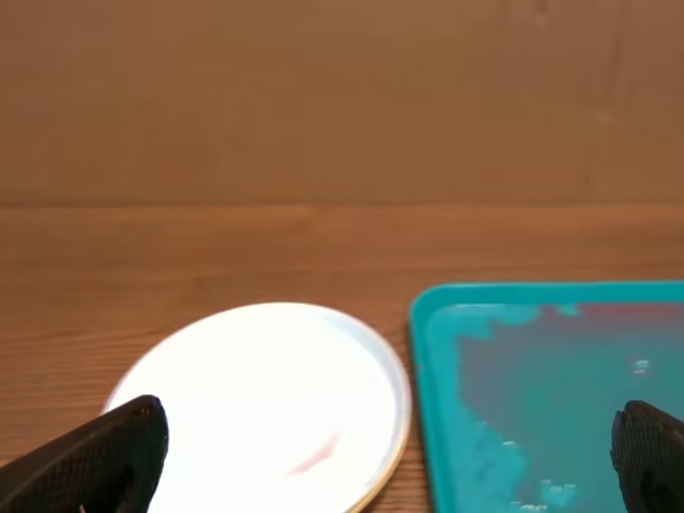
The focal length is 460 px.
How far forward must the end effector still travel before its fingertips draw even with the tray @ (x=432, y=372)? Use a full sentence. The tray @ (x=432, y=372) lies ahead of the gripper tips, along the gripper axis, by 7.7 inches.
What's the spacing between the jaw tips and the plate @ (x=262, y=385)? Use a full sentence. The straight-line distance between the gripper tips and the plate @ (x=262, y=385) is 9.6 inches.
Which way is the tray @ (x=432, y=372), left or right of the gripper jaws? Tell me briefly. The tray @ (x=432, y=372) is positioned to the gripper's right.
